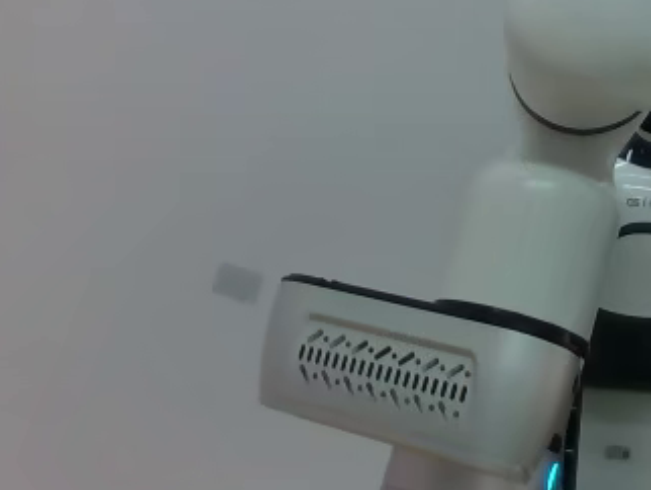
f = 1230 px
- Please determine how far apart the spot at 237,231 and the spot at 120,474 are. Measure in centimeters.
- 16.9cm
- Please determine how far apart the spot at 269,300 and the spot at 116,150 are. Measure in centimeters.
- 13.2cm
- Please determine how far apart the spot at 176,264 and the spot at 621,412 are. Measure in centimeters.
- 180.3cm
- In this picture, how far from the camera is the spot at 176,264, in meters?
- 0.764m
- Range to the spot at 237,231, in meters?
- 0.760m
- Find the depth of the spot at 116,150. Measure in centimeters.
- 76.6cm
